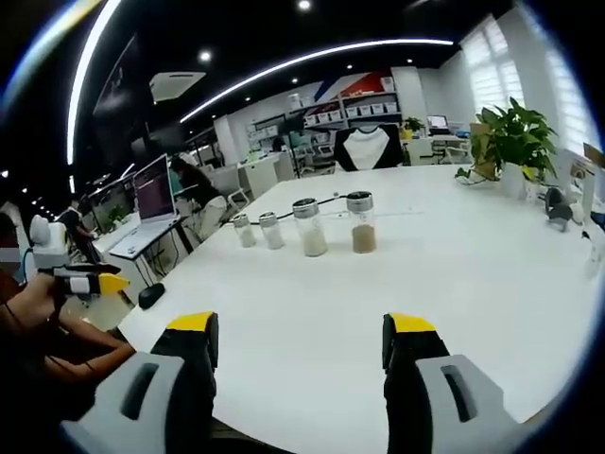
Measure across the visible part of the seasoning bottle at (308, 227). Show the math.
Actual size ≈ 5.0 cm
Opposite edges: (299, 230), (321, 225)
Size in the image = √((321 - 299)² + (230 - 225)²) = 23 px
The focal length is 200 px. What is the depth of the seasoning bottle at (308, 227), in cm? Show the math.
Depth = focal length · actual size / size in the image = 200 · 5.0 / 23 = 43.5 cm
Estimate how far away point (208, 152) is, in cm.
546.1
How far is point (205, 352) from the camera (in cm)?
6.8
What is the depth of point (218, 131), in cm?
534.8
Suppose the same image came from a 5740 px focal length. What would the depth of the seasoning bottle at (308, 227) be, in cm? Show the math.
Depth = focal length · actual size / size in the image = 5740 · 5.0 / 23 = 1247.8 cm
